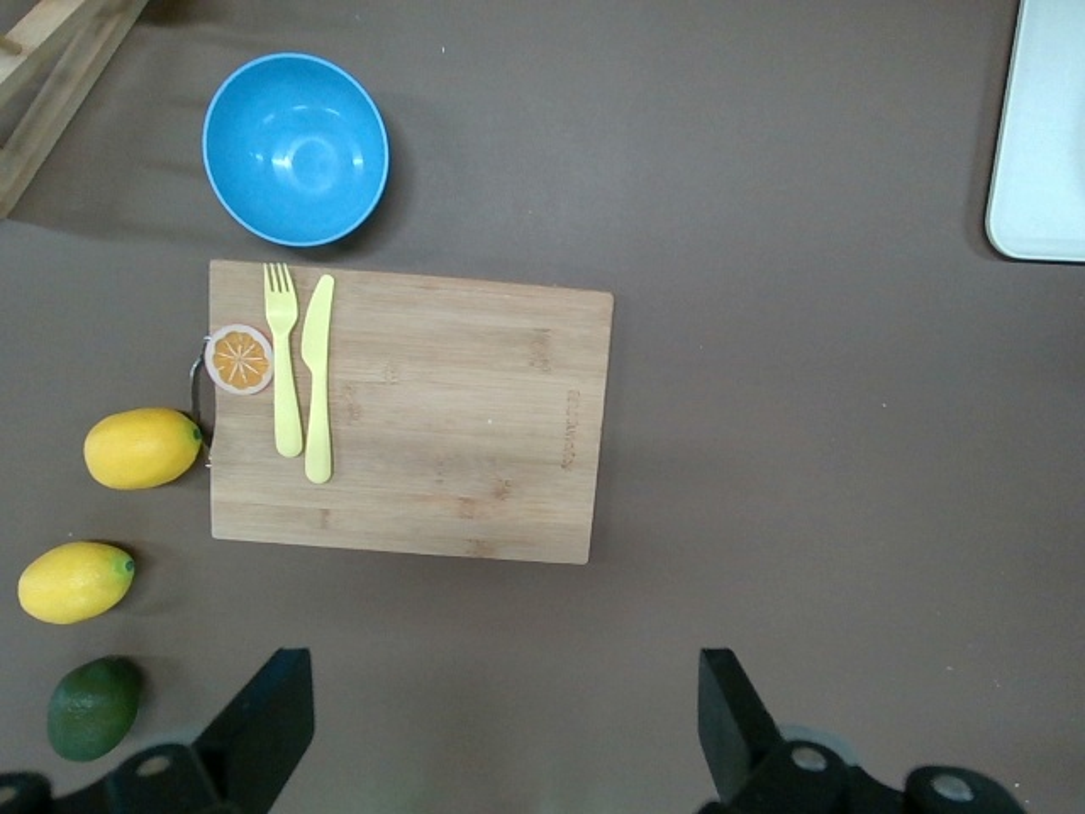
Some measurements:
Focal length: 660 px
**Question:** depth from camera for the cutting board at [409, 416]
Answer in centimetres. Just the number.
**Answer:** 55.4

**Question:** Please work out how wide the cutting board at [409, 416] is. Answer in centimetres. Just the number.
**Answer:** 32.4

